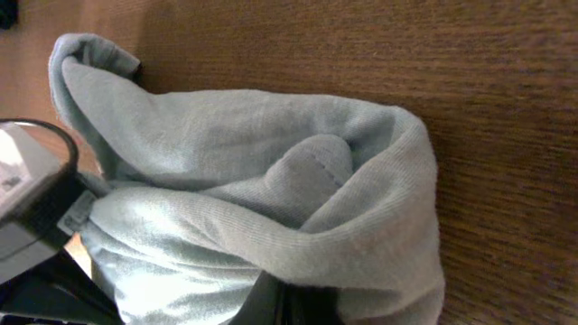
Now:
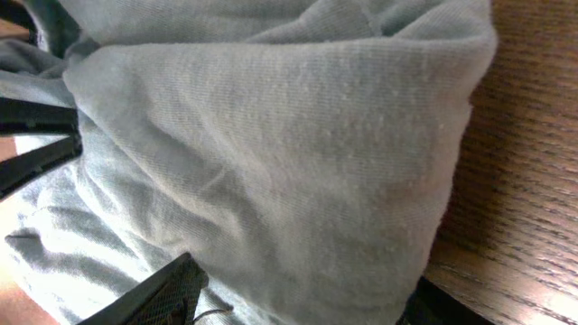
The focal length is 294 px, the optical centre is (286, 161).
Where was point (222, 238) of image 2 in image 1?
out of view
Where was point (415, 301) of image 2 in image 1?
on the gripper
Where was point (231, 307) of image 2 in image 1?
out of view
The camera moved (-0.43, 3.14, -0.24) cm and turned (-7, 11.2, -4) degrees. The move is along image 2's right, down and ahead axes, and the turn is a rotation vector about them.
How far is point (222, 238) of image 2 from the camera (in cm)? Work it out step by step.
In image 1: out of view, so can't triangulate
Estimated depth ~ 9.4 cm
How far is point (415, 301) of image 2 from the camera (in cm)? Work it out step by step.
In image 1: it moves with the camera, so can't triangulate
Estimated depth ~ 6.8 cm
